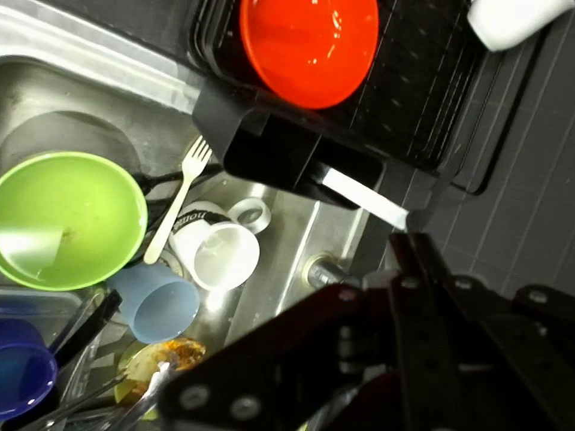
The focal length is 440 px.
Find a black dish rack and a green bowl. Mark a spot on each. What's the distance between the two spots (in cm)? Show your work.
Black dish rack: pixel (411, 101), depth ~ 54.6 cm
Green bowl: pixel (63, 221), depth ~ 47.8 cm
Gap across the image ~ 41.7 cm
Depth gap = 54.6 - 47.8 = 6.8 cm
Total distance = sqrt(gap across the image**2 + depth gap**2) = sqrt(41.7**2 + 6.8**2) = 42.3 cm
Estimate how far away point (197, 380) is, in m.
0.087
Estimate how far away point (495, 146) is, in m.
0.571
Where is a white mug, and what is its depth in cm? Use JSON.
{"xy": [213, 246], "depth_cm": 55.9}
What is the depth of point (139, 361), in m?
0.582
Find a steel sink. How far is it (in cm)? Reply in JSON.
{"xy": [93, 60], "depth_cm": 36.4}
